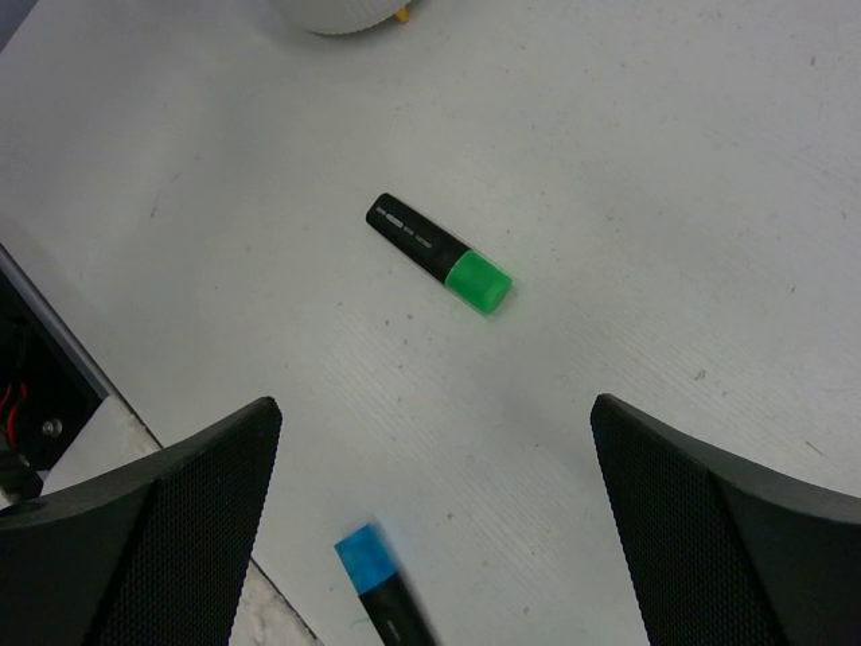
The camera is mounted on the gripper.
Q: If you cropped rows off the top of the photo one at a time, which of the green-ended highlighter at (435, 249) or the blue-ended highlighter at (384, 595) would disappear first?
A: the green-ended highlighter
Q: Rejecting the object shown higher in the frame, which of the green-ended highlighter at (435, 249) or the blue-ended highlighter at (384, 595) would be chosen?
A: the blue-ended highlighter
